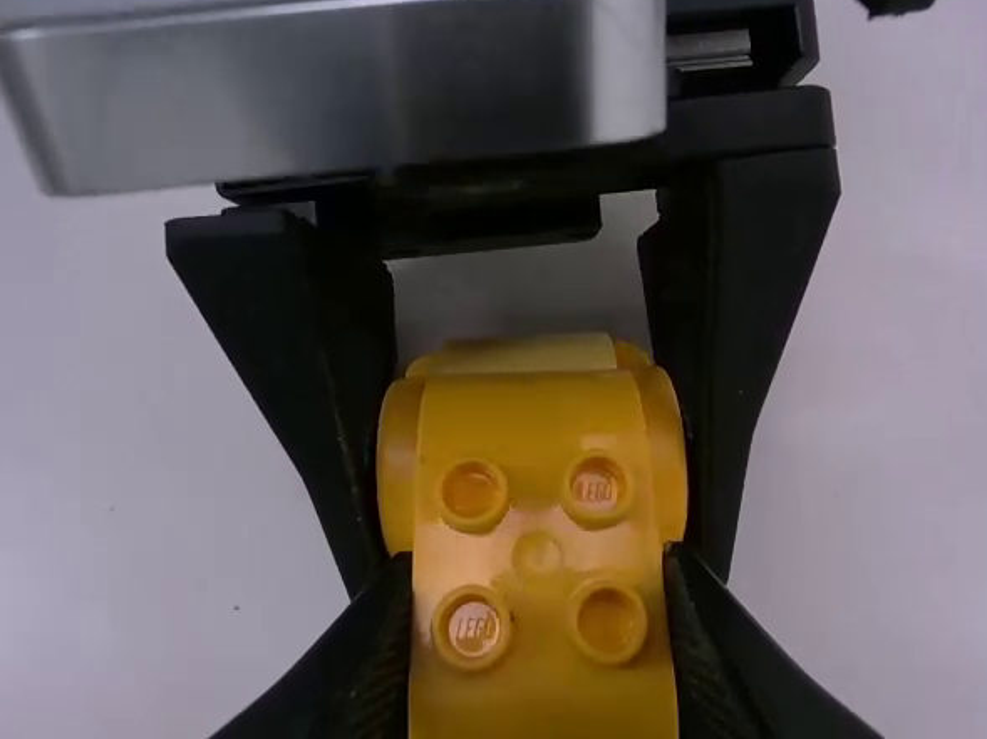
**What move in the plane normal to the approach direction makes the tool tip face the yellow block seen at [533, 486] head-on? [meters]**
Left: 0.001m, then up: 0.018m.

